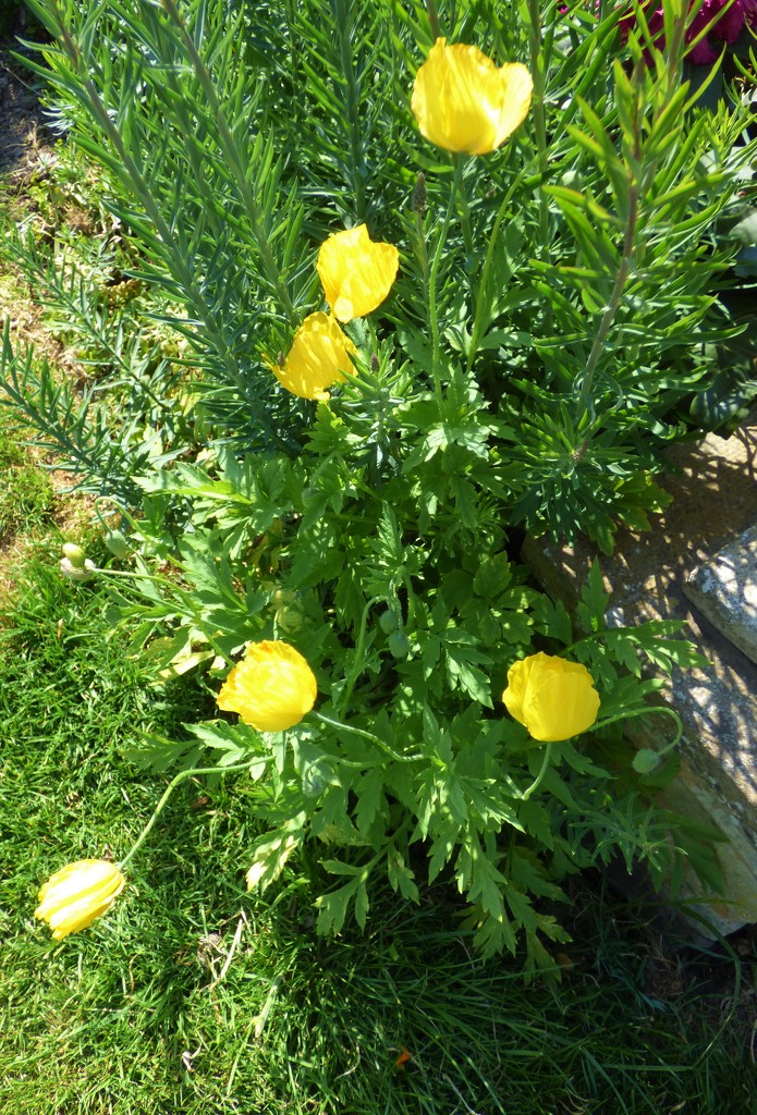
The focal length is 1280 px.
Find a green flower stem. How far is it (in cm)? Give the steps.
Pixel: (434, 290)
Edge pixels: (442, 421), (459, 158)
Span in pixels = √((459 − 442)² + (421 − 158)²) = 264 px
True span ≈ 11.5 cm
Distance from the camera = focal length × true span / span in pixels = 1280 × 11.5 / 264 = 55.8 cm
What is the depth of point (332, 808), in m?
0.672
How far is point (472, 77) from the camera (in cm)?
49.0
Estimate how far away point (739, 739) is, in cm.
67.8
